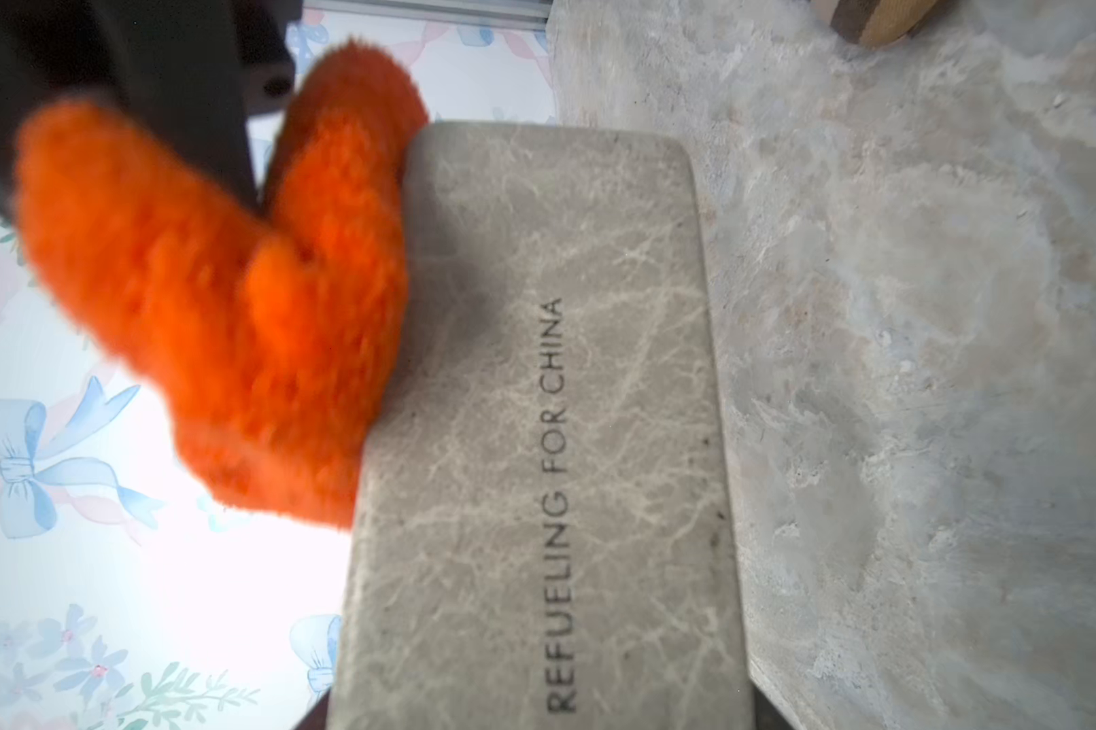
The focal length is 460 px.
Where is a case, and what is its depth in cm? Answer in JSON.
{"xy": [538, 493], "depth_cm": 7.6}
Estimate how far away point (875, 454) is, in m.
0.234
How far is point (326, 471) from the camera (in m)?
0.077
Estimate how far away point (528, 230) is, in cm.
9.7
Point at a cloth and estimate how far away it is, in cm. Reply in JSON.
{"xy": [220, 316], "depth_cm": 6.4}
